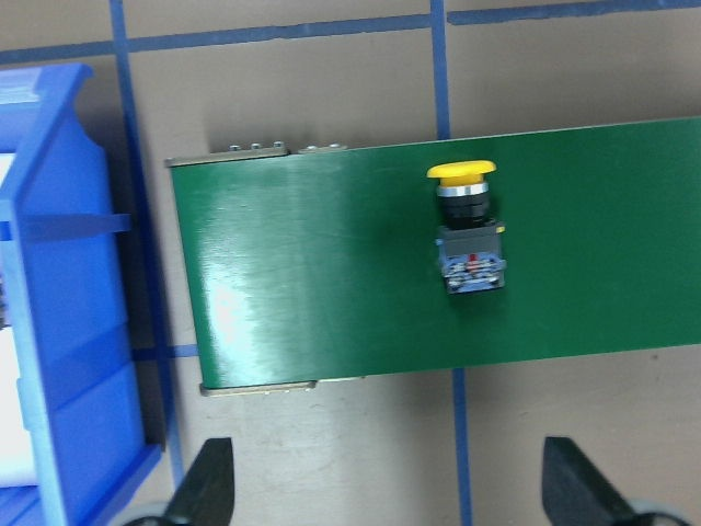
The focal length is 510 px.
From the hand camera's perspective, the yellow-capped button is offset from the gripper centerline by 10 cm up.
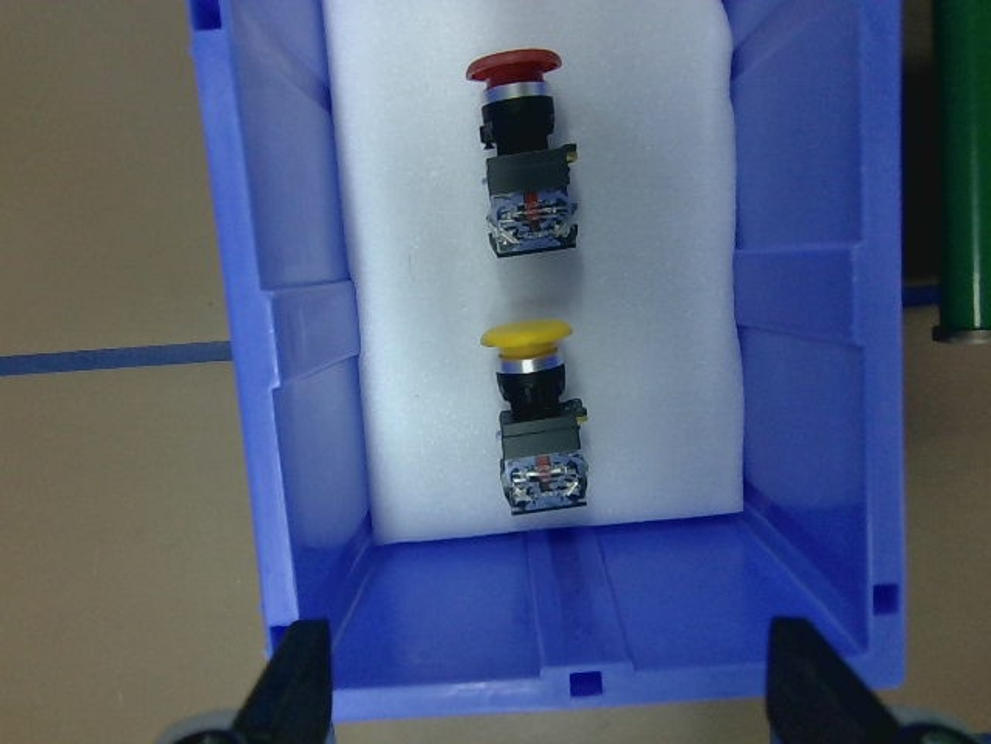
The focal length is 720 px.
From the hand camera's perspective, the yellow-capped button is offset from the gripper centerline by 6 cm up.
